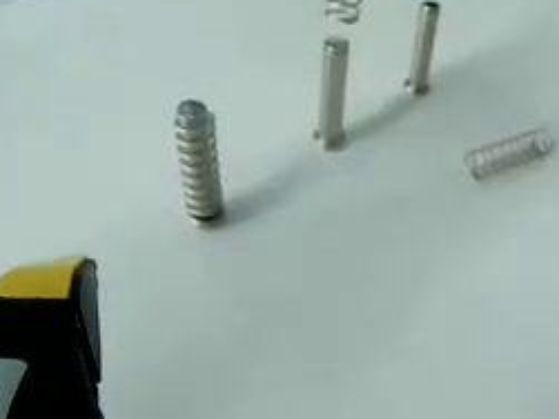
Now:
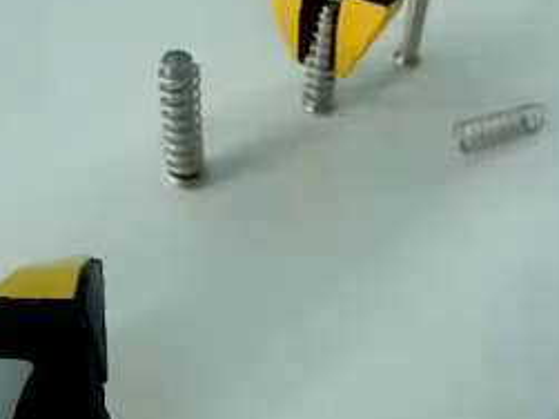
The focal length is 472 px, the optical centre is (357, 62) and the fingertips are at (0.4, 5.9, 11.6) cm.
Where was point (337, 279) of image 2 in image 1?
[354, 312]
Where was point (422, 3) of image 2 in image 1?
[429, 31]
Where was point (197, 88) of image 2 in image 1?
[212, 135]
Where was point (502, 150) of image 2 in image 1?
[513, 176]
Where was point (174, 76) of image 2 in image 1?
[190, 126]
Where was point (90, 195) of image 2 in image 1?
[110, 238]
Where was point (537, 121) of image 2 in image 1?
[547, 144]
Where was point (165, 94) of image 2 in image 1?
[182, 143]
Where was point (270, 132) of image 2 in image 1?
[285, 170]
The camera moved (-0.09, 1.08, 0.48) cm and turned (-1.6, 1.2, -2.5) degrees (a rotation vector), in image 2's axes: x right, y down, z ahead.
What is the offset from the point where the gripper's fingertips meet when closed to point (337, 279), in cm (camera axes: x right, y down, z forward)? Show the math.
Match in image 1: (354, 312)
Lens distortion: too large to triangulate
Estimated depth ≈ 15.6 cm
Right of the camera ≈ -0.7 cm
Down from the camera ≈ 7.8 cm
Offset = (right, down, depth) - fingertips = (-0.7, 7.8, 15.6) - (0.4, 5.9, 11.6) = (-1.1, 1.9, 4.0) cm
Between the fingers? no
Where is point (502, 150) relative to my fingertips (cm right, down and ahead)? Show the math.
Match in image 1: (513, 176)
Lens distortion: too large to triangulate
Estimated depth ≈ 23.2 cm
Right of the camera ≈ 7.4 cm
Down from the camera ≈ 4.5 cm
Offset = (right, down, depth) - fingertips = (7.4, 4.5, 23.2) - (0.4, 5.9, 11.6) = (7.0, -1.4, 11.6) cm
Between the fingers? no
